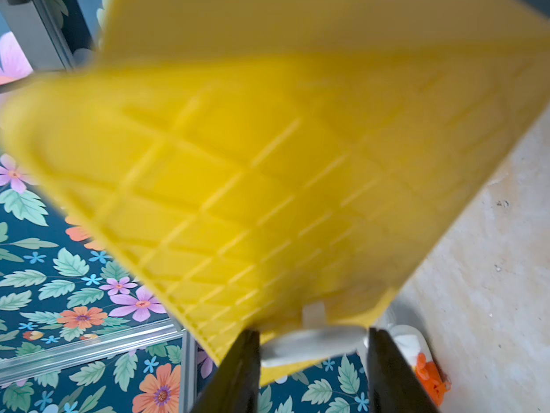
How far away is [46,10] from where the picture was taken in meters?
0.323

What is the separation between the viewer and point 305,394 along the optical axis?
73.4 centimetres

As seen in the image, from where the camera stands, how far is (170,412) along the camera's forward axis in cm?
73.0

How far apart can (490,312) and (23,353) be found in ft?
3.087

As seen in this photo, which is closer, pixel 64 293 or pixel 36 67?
pixel 36 67

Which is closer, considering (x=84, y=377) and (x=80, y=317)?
(x=80, y=317)

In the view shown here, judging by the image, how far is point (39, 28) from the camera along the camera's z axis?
0.318 meters

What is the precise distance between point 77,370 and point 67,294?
23.6 centimetres

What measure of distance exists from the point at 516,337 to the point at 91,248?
2.107 ft

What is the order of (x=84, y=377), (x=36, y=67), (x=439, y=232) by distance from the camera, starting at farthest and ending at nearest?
(x=84, y=377)
(x=36, y=67)
(x=439, y=232)

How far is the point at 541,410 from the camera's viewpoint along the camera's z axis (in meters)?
0.218

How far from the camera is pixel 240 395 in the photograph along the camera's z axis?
0.280 feet

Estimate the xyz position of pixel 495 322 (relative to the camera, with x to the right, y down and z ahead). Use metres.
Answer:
(0.193, 0.094, 0.247)

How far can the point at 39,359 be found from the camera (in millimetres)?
787

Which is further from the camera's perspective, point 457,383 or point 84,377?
point 84,377

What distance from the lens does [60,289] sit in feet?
2.143

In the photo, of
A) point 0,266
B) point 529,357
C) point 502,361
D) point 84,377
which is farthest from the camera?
point 84,377

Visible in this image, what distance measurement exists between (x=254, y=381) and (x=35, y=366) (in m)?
0.924

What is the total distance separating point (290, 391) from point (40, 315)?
0.558 m

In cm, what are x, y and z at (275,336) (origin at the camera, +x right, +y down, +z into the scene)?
(0.1, 3.8, 9.8)

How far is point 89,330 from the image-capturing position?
2.533 feet

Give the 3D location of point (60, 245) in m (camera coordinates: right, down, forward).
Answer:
(-0.370, 0.060, 0.576)

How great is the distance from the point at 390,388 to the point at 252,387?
4.1 cm
